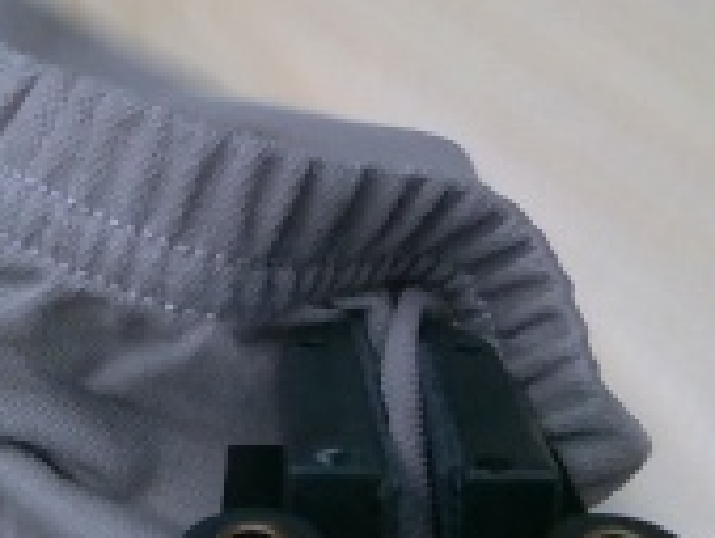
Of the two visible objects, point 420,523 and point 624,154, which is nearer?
point 420,523

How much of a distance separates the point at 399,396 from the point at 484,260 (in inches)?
0.83

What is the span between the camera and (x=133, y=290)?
0.338 feet

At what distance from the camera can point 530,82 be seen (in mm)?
256

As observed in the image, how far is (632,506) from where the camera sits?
0.608 feet

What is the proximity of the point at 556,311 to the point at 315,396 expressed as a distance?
3.1 centimetres

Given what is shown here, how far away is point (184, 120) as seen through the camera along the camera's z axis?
10.6 centimetres

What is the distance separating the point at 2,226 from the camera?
4.13 inches

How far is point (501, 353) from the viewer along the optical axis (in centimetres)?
10.3

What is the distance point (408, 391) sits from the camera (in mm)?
93

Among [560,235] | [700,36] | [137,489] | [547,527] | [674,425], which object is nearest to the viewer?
[547,527]

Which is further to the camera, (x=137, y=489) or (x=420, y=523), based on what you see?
(x=137, y=489)

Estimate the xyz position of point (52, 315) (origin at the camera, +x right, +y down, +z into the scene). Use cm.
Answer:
(-3.5, 0.5, 10.2)

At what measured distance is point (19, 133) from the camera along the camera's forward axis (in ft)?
0.359

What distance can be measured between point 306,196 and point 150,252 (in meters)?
0.019

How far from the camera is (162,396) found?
0.352 ft

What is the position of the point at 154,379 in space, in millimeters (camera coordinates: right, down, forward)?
(-24, 13, 105)

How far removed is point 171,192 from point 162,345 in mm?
17

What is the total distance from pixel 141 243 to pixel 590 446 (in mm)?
55

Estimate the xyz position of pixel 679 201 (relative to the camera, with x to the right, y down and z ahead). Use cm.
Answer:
(7.7, -1.6, 23.0)

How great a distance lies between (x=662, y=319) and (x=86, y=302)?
14.7 cm

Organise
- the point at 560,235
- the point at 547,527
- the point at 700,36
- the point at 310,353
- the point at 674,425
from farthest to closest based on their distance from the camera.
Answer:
1. the point at 700,36
2. the point at 560,235
3. the point at 674,425
4. the point at 310,353
5. the point at 547,527

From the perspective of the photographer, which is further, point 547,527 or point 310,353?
point 310,353
